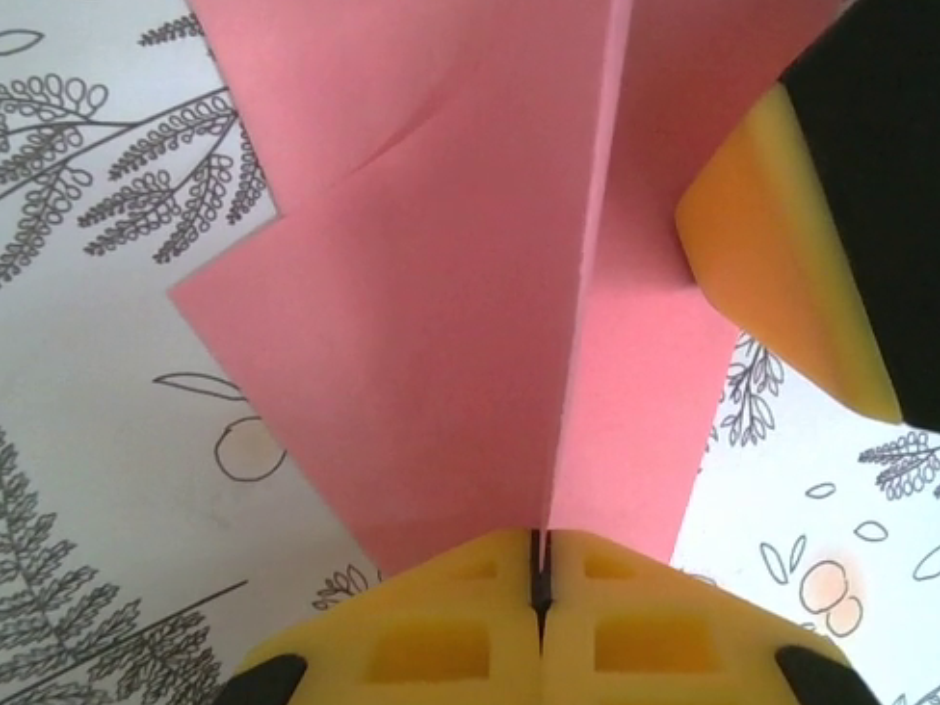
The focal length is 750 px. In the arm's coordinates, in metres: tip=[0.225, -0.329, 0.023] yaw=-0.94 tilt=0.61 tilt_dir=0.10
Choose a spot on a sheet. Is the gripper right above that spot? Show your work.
Sheet: pixel (463, 214)
Where the gripper would land: (520, 550)
Gap right in the picture ≈ -0.008 m
Gap up in the picture ≈ 0.044 m
Picture right, in the arm's axes = (cos(yaw), sin(yaw)) = (cos(-0.94), sin(-0.94)) = (0.590, -0.808)
Picture up, in the arm's axes = (-sin(yaw), cos(yaw)) = (0.808, 0.590)
Move = gap right × picture right + gap up × picture up = -0.008 × (0.590, -0.808) + 0.044 × (0.808, 0.590) = (0.031, 0.032) m
New position = tip + move = (0.225, -0.329) + (0.031, 0.032) = (0.256, -0.297) m
Distance to move = √(0.031² + 0.032²) = 0.045 m
Lined up (within 0.02 m)? 0.045 ≥ 0.02, so no
